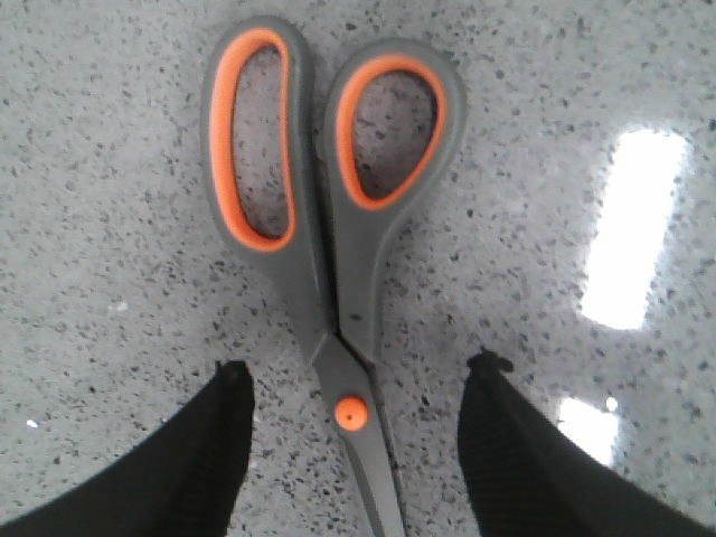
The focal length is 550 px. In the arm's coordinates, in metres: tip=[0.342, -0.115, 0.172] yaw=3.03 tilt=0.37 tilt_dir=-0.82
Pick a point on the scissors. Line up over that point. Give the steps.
Scissors: pixel (333, 308)
Spot straight below the gripper: (403, 335)
Offset right in the image ≈ -0.021 m
Offset up in the image ≈ 0.008 m
Image right, in the arm's axes = (cos(yaw), sin(yaw)) = (cos(3.03), sin(3.03)) = (-0.994, 0.111)
Image up, in the arm's axes = (-sin(yaw), cos(yaw)) = (-0.111, -0.994)
Move = offset right × image right + offset up × image up = -0.021 × (-0.994, 0.111) + 0.008 × (-0.111, -0.994) = (0.020, -0.010) m
New position = tip + move = (0.342, -0.115) + (0.020, -0.010) = (0.362, -0.125) m
Distance to move = √(0.020² + (-0.010)²) = 0.022 m
Already lined up (within 0.02 m)? 0.022 ≥ 0.02, so no
